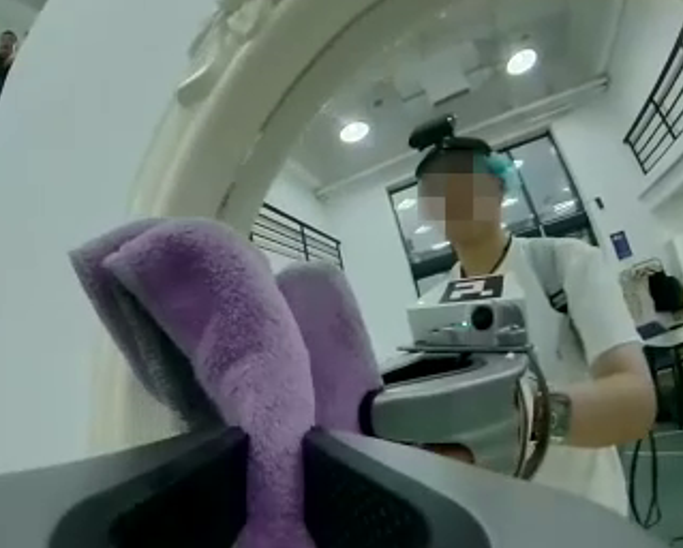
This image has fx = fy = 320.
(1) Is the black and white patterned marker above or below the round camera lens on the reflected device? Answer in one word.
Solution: Above
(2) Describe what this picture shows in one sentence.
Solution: A gripper holds a purple cloth close to a mirror with a cream-coloured frame, which reflects a person in a white top holding the device in a bright room.
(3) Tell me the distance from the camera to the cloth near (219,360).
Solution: 4.1 inches.
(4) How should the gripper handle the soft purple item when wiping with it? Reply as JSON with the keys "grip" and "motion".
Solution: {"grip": "pinch the folded fabric firmly so it does not slip", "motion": "wipe with light, even strokes and keep the hard jaws off the surface"}
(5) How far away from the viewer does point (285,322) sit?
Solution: 4.4 inches.
